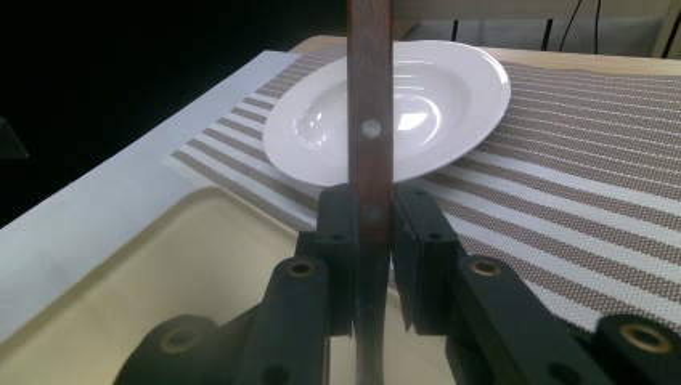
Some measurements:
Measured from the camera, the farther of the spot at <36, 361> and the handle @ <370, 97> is the spot at <36, 361>.
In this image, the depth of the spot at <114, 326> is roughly 24.9 cm.
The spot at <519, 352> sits 4.9 cm from the camera.
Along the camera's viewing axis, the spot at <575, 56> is 35.9 cm out.
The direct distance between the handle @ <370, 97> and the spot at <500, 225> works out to 16.7 cm.
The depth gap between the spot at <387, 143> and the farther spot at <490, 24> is 166.6 cm.
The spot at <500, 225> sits 22.2 cm from the camera.
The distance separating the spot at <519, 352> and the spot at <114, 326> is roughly 28.3 cm.
